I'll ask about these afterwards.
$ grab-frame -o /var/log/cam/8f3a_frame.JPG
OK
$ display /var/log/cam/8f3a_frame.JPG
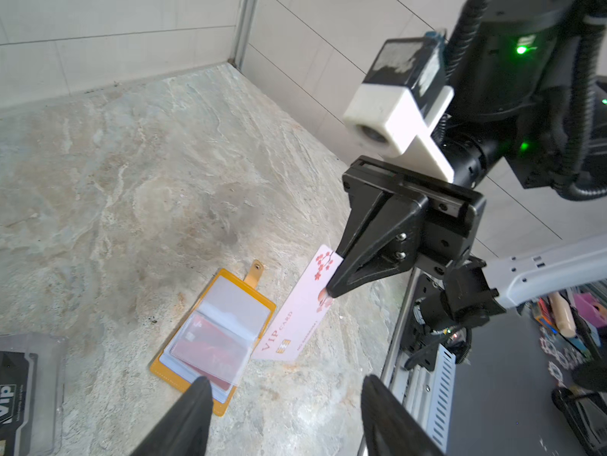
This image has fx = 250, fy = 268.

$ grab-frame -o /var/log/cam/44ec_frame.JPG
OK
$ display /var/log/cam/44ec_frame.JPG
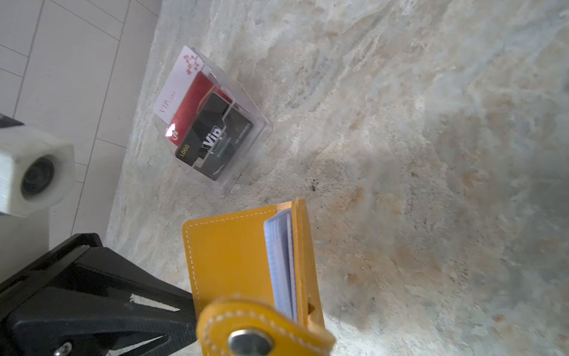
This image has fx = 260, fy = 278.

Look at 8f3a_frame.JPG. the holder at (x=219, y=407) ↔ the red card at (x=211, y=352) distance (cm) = 6.1
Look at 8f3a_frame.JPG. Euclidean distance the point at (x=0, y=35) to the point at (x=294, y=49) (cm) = 58.0
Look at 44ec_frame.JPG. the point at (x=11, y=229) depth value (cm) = 13.6
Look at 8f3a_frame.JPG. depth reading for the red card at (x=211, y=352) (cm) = 31.9
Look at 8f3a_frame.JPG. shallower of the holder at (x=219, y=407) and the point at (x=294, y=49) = holder at (x=219, y=407)
